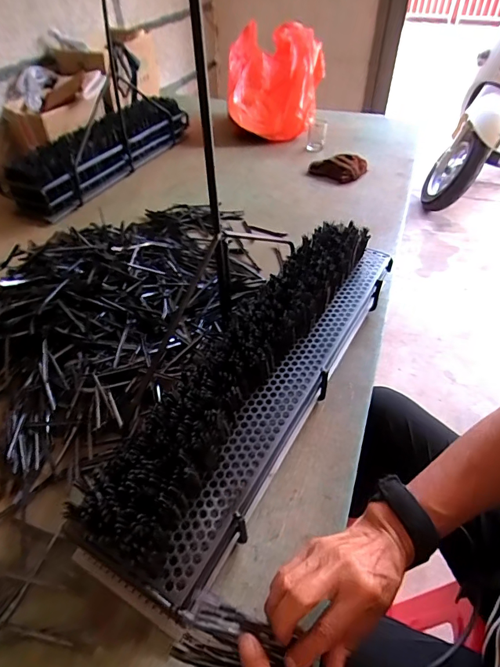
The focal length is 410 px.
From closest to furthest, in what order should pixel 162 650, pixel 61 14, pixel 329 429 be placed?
pixel 162 650
pixel 329 429
pixel 61 14

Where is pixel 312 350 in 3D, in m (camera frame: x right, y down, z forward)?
(0.085, 0.022, 0.553)

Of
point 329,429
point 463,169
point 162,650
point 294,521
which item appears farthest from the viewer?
point 463,169

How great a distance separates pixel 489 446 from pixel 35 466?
0.502 metres

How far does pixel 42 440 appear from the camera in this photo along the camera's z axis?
53.3 cm

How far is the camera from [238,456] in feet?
1.456

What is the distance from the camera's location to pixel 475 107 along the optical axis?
1.735 metres

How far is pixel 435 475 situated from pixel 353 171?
85.3 centimetres

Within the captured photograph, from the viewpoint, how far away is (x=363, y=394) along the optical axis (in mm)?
584

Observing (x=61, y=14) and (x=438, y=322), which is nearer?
(x=61, y=14)

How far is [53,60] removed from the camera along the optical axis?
110.5 cm

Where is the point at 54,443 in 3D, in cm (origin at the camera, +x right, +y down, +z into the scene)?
(-25.4, 14.3, 53.1)

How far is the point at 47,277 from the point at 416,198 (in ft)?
5.957

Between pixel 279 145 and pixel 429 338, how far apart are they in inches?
32.33

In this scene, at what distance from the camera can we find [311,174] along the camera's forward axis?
105.1 centimetres

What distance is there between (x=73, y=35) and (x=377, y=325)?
115.4 cm

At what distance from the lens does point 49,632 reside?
15.45 inches

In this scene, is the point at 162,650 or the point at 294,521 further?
the point at 294,521

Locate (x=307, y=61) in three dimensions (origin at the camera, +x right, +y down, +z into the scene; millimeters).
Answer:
(156, -734, 1105)

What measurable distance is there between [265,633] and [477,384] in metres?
1.211

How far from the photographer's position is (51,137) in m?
1.004

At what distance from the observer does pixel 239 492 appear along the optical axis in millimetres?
415

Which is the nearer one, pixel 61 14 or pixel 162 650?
pixel 162 650
